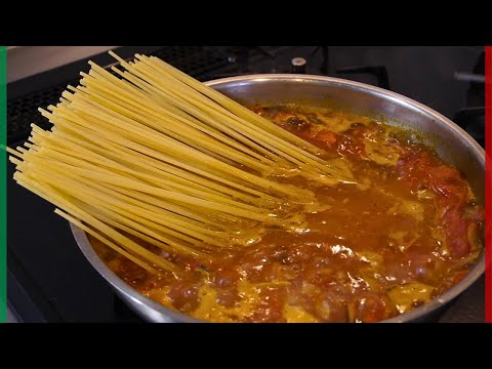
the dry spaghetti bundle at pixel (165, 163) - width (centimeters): 13.3
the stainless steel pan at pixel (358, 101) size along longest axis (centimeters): 29.2
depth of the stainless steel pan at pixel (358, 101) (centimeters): 70.4
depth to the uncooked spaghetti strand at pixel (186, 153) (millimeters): 615
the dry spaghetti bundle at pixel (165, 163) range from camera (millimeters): 611
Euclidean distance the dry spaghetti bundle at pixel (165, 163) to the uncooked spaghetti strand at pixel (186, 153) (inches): 0.6
